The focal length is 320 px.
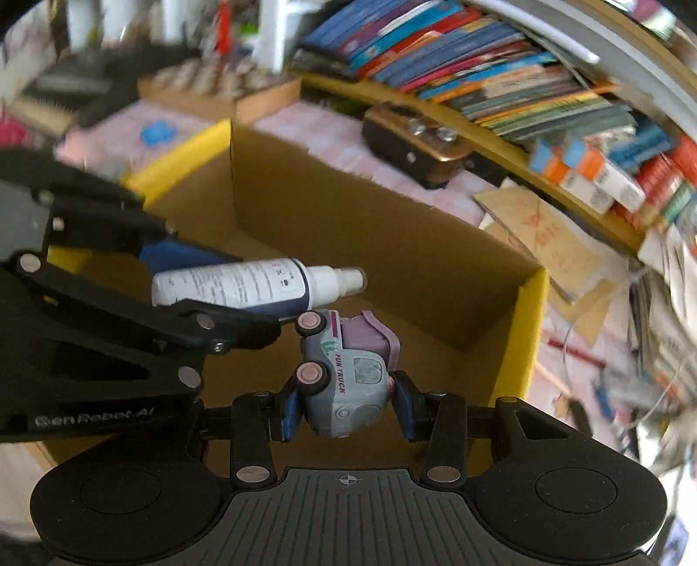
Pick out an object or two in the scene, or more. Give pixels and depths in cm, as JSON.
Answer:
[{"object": "hard plastic toy truck", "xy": [344, 375], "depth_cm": 11.9}]

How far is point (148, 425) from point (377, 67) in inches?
22.61

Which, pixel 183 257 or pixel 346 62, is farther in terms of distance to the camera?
pixel 346 62

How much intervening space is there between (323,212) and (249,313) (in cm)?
11.5

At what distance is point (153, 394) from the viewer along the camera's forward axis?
6.4cm

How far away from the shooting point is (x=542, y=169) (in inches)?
15.33

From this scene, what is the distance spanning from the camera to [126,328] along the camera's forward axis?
7.4 centimetres

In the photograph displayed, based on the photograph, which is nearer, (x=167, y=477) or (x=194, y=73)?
(x=167, y=477)

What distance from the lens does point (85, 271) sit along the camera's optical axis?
14.4 cm

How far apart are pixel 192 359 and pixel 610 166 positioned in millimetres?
519

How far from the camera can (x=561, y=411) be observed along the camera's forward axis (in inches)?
9.54

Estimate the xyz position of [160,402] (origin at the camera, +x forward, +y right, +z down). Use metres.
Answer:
(0.068, -0.047, 0.025)

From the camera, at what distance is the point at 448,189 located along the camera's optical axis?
385 millimetres

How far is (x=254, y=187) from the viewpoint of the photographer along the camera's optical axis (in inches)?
9.24

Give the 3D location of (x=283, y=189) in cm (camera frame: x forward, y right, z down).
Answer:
(22.1, -4.8, -8.0)

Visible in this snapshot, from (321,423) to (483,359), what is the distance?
119 millimetres

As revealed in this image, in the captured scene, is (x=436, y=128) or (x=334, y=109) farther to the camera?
(x=334, y=109)

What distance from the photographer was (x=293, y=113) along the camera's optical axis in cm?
43.9
